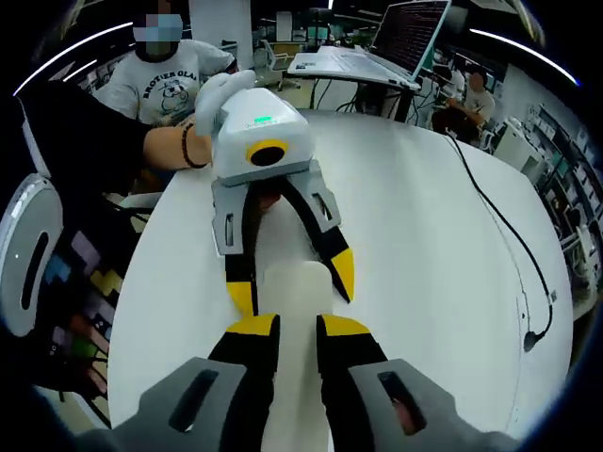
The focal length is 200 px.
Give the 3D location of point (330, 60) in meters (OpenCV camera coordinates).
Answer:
(0.076, -0.403, 0.357)

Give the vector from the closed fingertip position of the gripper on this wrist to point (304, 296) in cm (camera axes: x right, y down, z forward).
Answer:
(-0.7, 0.1, 2.6)

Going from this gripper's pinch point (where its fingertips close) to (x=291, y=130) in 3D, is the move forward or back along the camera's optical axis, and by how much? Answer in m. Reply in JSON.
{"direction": "back", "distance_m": 0.022}

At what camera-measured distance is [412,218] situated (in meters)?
0.23

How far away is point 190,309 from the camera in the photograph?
0.16 metres

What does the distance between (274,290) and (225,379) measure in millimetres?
107

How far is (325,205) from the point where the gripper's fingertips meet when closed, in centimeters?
8.5

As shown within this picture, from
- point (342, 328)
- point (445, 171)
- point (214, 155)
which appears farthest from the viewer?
point (445, 171)

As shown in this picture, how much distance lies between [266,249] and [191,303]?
0.322 feet

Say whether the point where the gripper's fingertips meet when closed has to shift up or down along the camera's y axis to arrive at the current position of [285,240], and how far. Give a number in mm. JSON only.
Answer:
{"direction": "up", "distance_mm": 39}

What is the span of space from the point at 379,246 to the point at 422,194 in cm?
13.2

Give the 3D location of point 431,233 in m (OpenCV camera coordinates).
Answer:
(0.173, 0.010, 0.220)

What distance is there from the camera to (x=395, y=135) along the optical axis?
1.183 ft

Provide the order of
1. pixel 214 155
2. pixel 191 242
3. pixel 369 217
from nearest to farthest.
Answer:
pixel 214 155 < pixel 191 242 < pixel 369 217

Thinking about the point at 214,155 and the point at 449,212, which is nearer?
the point at 214,155

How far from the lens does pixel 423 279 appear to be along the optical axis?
0.607 feet

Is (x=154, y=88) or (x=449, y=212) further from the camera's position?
(x=154, y=88)

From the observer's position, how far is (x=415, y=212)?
0.24 meters

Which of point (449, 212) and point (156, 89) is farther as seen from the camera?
point (156, 89)

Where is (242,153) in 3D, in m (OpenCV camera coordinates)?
(-0.033, -0.043, 0.109)

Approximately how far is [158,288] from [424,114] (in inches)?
83.28

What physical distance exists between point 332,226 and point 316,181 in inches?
1.65

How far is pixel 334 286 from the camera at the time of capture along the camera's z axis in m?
0.18

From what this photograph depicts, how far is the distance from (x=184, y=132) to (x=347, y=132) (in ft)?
0.95

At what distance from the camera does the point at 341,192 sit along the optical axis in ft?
0.83

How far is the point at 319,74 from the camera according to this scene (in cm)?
29.0

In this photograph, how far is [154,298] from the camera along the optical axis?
165mm
